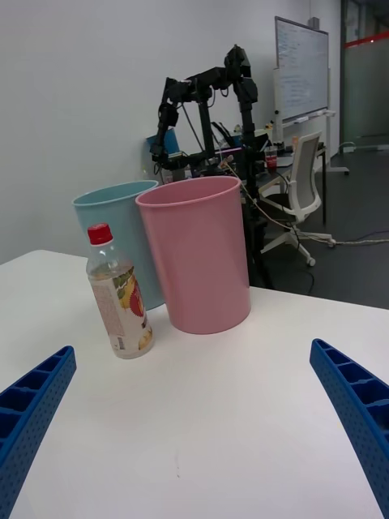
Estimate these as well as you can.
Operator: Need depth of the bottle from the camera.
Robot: About 45.0cm.
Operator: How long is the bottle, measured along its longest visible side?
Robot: About 21.1cm.
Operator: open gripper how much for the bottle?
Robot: About 6.4cm.
